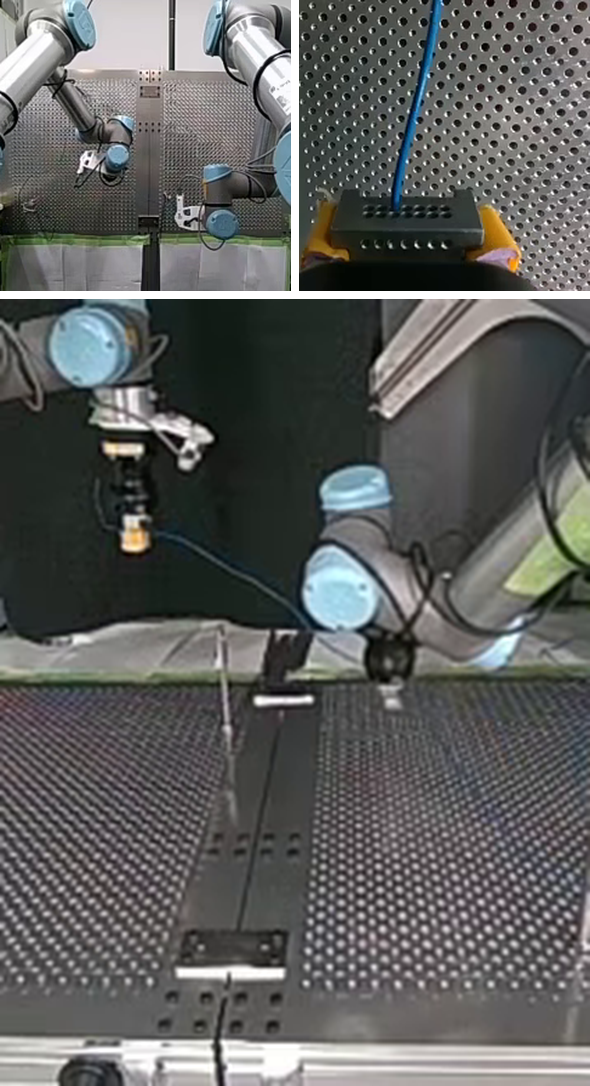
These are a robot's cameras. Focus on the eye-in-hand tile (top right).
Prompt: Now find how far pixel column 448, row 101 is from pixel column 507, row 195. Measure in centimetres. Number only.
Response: 12.9

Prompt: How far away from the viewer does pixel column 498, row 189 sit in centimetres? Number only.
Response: 47.5

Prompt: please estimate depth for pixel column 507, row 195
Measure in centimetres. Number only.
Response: 47.9

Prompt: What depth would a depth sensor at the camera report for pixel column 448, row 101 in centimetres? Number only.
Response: 43.6

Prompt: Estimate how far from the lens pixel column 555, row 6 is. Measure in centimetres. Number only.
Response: 39.2

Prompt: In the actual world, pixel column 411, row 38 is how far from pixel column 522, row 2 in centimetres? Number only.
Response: 10.7

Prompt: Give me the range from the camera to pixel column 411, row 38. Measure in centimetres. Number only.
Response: 41.2

